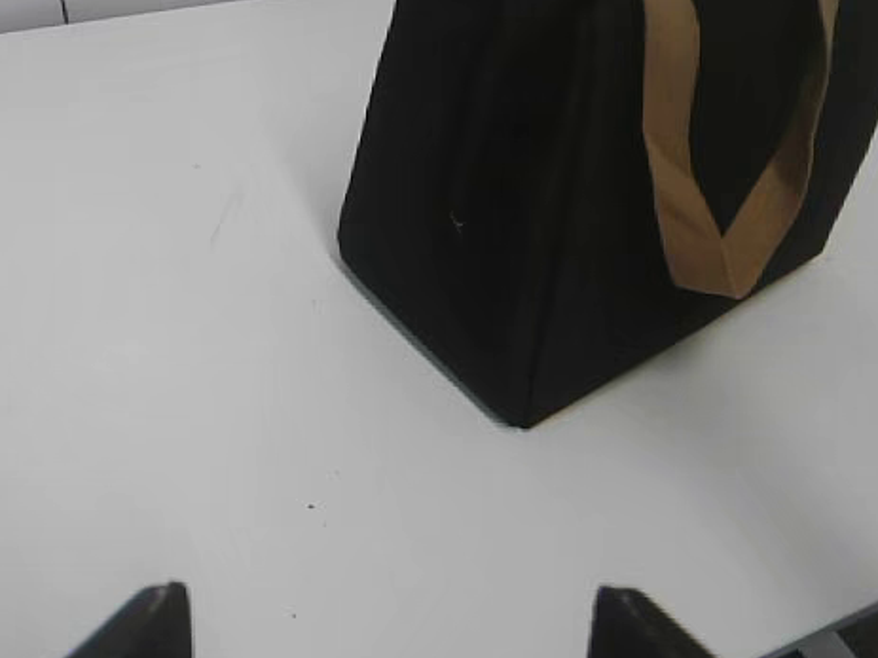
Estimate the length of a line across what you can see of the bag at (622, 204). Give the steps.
Physical span ≈ 26.4 cm
Edge pixels: (342, 204), (842, 204)
Span in pixels = 842 - 342 = 500 px
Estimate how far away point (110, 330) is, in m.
0.469
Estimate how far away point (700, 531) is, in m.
0.418
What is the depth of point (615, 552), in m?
0.408
